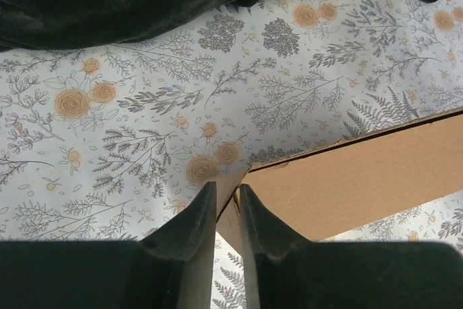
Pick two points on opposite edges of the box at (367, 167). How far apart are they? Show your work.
True size ≈ 6.6 cm
Opposite edges: (359, 136), (381, 218)
Size in pixels = √((381 − 359)² + (218 − 136)²) = 85 px
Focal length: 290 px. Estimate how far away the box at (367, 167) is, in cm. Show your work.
Depth = focal length × true size ÷ size in pixels = 290 × 6.6 ÷ 85 = 22.5 cm
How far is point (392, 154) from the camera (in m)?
0.222
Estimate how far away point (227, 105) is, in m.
0.396
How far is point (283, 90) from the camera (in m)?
0.416
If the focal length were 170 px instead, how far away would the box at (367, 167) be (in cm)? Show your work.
Depth = focal length × true size ÷ size in pixels = 170 × 6.6 ÷ 85 = 13.2 cm
